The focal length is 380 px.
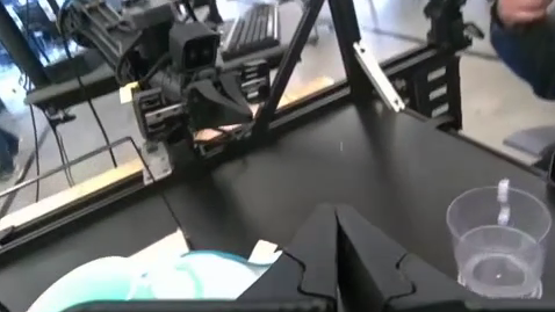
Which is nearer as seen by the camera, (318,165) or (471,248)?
(471,248)

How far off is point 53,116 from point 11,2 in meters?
0.293

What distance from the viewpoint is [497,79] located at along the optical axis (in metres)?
2.346

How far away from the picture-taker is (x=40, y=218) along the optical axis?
683 millimetres

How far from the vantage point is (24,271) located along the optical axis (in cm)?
57.7

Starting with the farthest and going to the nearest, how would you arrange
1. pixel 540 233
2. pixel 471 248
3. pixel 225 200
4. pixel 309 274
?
pixel 225 200 → pixel 471 248 → pixel 540 233 → pixel 309 274

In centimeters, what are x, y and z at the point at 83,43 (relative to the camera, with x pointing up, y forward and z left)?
(20.3, 69.7, 35.0)

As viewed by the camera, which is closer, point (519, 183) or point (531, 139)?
point (519, 183)

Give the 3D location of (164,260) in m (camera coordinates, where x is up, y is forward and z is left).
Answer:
(-0.117, 0.427, 0.126)

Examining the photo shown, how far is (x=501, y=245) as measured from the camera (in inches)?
11.52

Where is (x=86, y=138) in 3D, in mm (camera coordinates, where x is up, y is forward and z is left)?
(138, 3057, 1508)

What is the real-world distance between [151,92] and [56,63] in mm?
764

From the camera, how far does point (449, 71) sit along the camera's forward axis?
78.4cm

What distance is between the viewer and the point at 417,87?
2.532 feet

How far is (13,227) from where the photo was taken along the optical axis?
26.70 inches

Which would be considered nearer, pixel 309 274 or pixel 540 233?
pixel 309 274

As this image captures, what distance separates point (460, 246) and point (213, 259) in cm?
25.4

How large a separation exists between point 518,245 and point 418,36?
2.856 m

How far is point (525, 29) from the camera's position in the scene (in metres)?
0.524

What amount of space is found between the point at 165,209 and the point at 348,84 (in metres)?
0.426

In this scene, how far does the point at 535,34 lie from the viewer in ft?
1.727

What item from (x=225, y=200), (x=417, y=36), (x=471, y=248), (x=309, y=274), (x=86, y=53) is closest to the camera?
(x=309, y=274)

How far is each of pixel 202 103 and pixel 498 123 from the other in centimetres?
198.2
